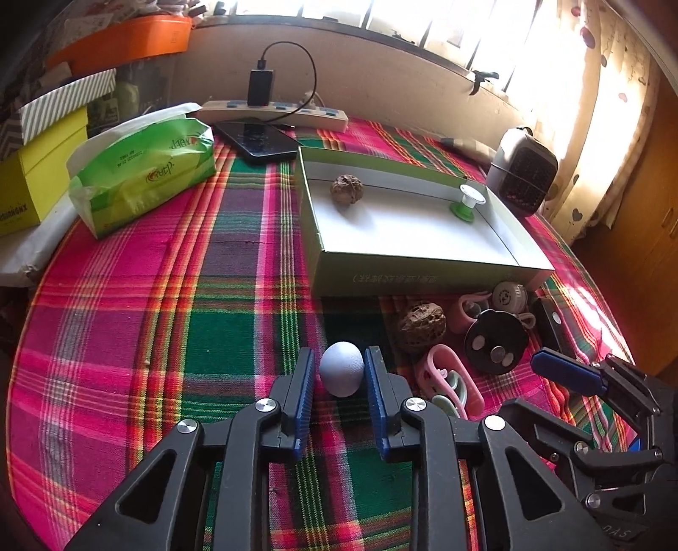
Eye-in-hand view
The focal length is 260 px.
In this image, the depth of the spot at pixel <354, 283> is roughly 0.148 meters.
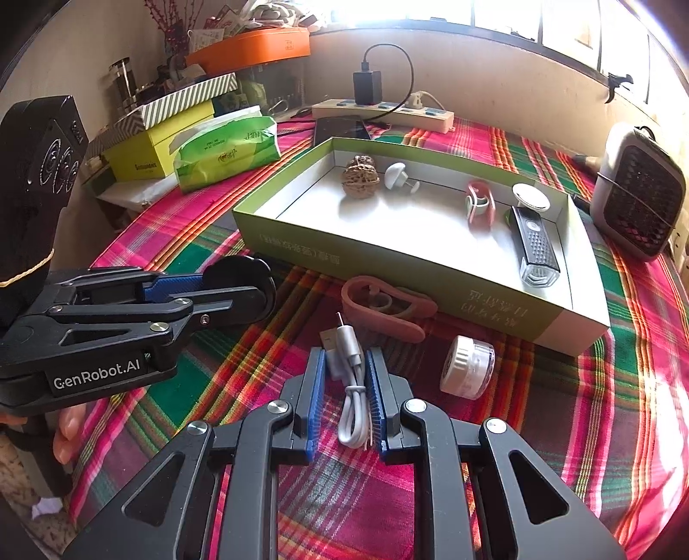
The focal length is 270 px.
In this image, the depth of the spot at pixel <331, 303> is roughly 0.152 meters.
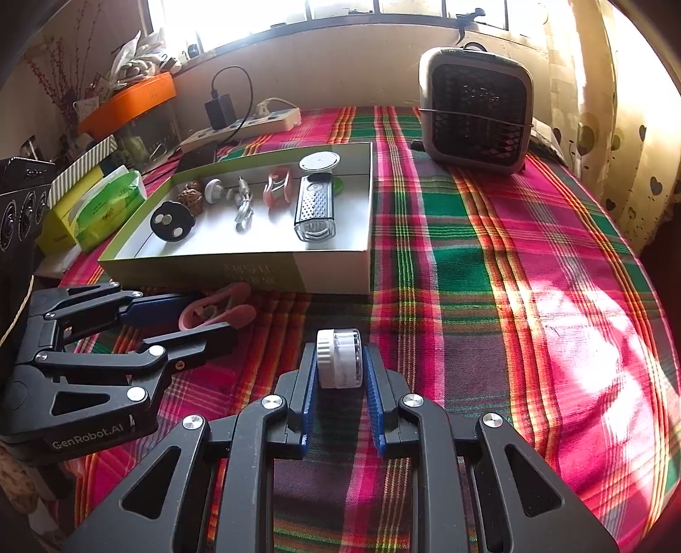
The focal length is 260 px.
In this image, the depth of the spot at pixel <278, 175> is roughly 0.226 meters.
